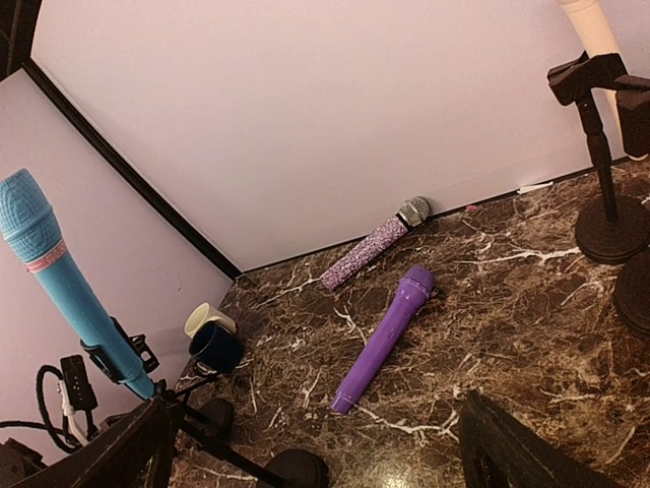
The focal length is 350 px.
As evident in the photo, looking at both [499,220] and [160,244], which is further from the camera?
[160,244]

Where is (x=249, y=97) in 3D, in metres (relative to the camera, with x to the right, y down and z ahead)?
(-0.120, -0.268, 0.587)

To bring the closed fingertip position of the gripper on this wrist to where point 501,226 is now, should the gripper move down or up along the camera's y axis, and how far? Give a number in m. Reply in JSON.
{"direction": "up", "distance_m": 0.080}

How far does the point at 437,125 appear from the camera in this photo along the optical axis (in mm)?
504

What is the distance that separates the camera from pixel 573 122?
39.8cm

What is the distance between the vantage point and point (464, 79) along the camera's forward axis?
0.433 metres

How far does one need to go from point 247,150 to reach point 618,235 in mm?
655

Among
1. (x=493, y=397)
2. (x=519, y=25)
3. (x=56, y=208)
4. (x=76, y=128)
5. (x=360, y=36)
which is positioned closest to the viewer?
(x=493, y=397)

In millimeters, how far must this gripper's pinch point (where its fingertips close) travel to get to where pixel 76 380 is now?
282

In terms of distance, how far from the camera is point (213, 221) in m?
0.918

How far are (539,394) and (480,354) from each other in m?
0.094

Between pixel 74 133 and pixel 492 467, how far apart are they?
3.549 ft

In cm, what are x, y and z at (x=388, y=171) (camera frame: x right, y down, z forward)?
(13.0, -13.1, 60.5)

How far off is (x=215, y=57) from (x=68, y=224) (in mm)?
568

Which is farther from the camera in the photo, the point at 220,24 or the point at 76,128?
the point at 76,128

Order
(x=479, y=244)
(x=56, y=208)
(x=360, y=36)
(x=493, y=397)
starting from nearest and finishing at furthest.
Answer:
(x=493, y=397) < (x=360, y=36) < (x=479, y=244) < (x=56, y=208)

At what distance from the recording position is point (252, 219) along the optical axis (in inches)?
33.43

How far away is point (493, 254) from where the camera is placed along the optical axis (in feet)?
1.493

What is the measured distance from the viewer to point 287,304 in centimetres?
72.5

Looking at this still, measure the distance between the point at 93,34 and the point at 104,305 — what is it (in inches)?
25.72

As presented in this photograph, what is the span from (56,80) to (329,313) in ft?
3.124

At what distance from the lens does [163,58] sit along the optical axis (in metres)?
0.575

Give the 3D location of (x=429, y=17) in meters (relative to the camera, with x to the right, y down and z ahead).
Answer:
(0.154, -0.307, 0.386)

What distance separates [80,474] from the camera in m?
0.051

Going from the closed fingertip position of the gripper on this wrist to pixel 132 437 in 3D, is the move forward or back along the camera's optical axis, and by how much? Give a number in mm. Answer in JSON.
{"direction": "back", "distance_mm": 23}

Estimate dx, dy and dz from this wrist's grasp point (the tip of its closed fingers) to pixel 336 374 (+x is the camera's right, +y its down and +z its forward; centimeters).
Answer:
(3.1, 14.2, 40.5)
